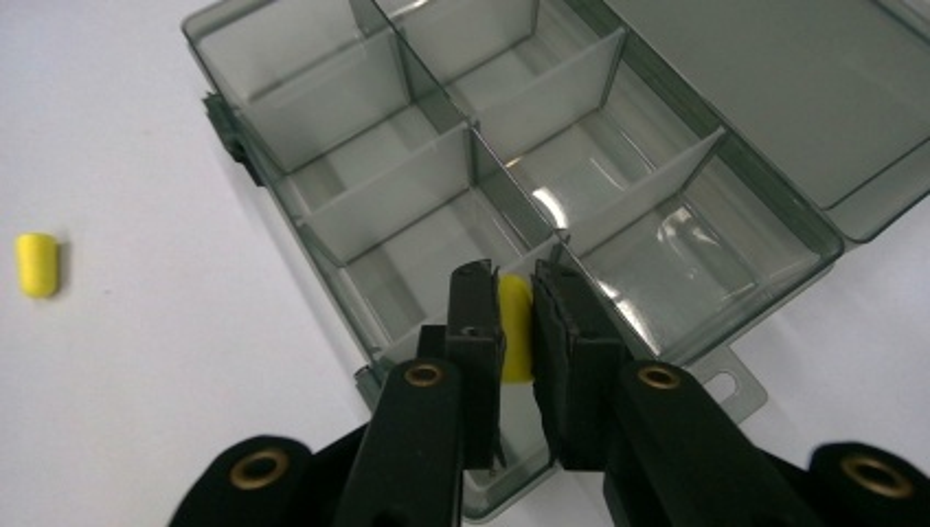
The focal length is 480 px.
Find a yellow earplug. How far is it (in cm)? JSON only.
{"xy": [36, 247], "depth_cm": 18.6}
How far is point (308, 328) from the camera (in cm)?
17.7
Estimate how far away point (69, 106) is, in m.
0.221
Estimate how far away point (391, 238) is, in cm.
18.6
